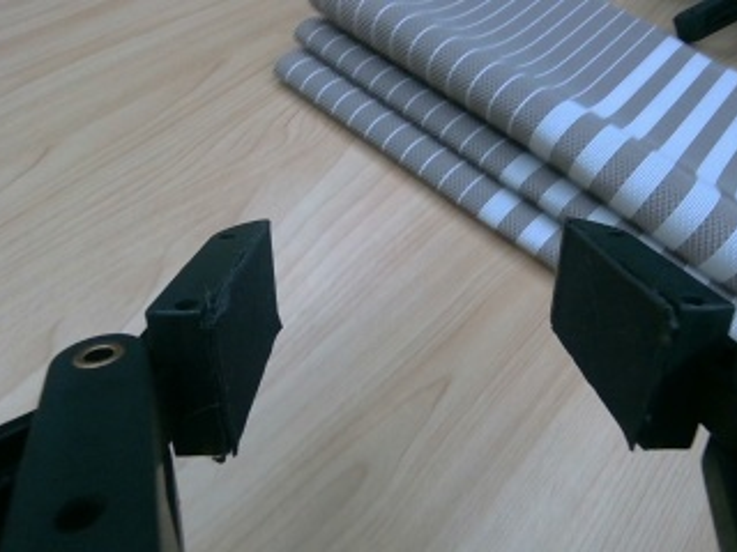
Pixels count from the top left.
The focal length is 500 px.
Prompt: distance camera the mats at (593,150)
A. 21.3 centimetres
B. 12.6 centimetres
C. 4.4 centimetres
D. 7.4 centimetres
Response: A. 21.3 centimetres

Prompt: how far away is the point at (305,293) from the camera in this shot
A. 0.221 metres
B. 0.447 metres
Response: A. 0.221 metres

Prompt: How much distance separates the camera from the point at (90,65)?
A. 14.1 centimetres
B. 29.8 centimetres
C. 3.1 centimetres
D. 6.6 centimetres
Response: B. 29.8 centimetres

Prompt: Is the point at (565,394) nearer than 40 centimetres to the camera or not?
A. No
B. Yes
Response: B. Yes

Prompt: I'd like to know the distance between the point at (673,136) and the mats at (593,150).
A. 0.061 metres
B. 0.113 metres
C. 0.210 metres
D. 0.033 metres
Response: B. 0.113 metres

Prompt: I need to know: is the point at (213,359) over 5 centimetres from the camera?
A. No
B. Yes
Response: B. Yes

